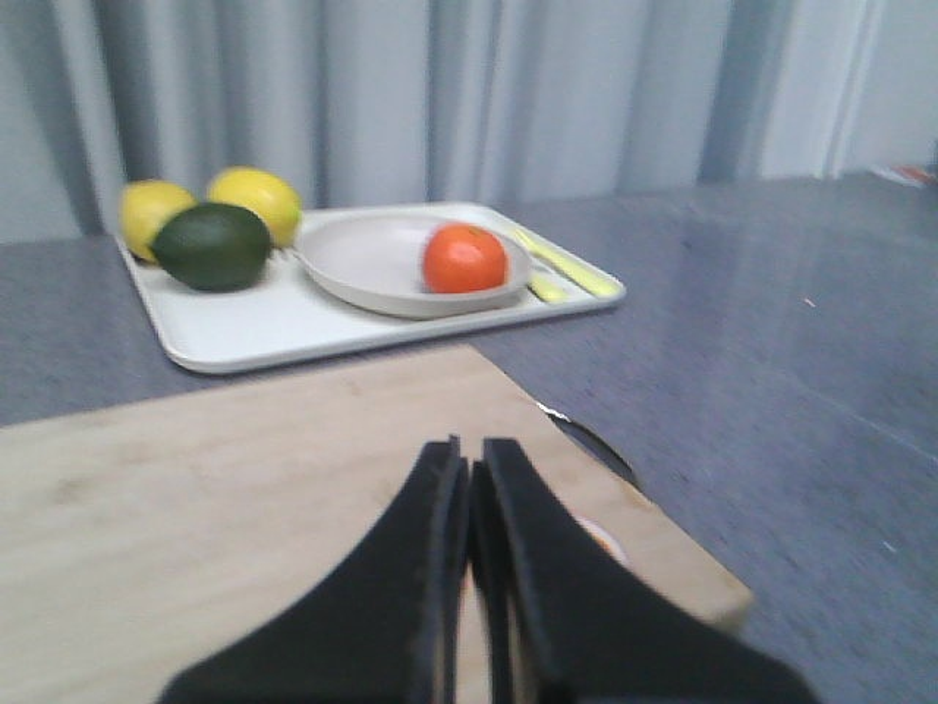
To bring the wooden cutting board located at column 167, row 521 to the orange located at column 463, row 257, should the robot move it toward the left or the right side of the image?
Right.
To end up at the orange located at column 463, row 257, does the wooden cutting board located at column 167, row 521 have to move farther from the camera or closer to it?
Farther.
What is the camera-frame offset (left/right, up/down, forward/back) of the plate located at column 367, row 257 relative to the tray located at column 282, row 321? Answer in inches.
Right by 1.7 in, up by 2.3 in, forward by 5.4 in.
